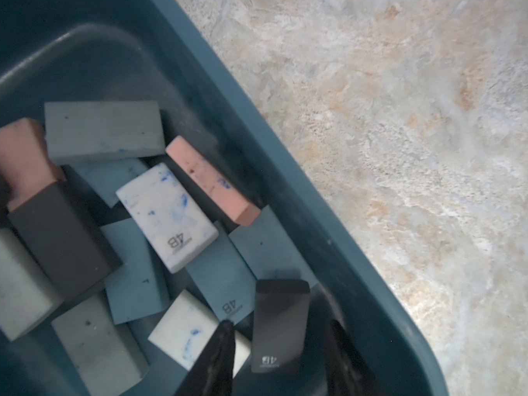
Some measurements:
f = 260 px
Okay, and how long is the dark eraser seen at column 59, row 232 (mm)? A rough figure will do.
Roughly 44 mm.
